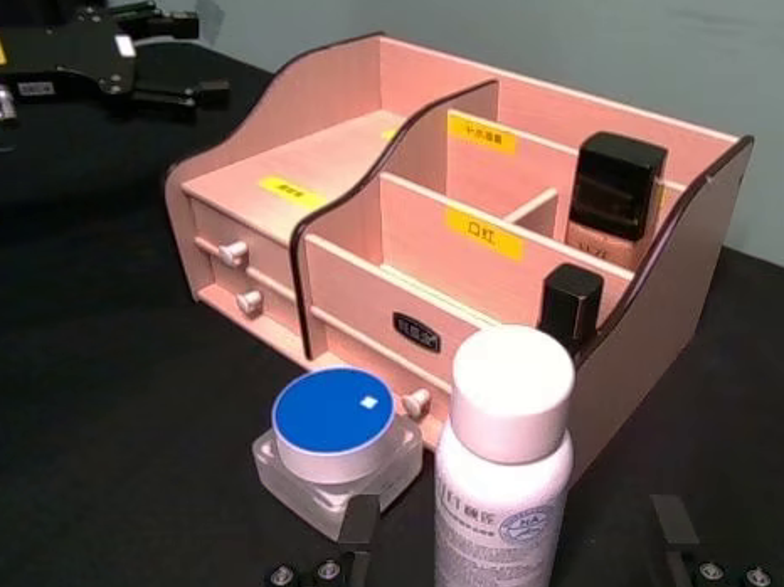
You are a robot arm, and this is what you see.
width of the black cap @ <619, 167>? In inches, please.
1.4 in
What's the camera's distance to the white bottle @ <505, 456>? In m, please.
0.188 m
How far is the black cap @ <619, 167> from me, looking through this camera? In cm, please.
30.4 cm
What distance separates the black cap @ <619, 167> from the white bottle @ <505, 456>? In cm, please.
16.7 cm
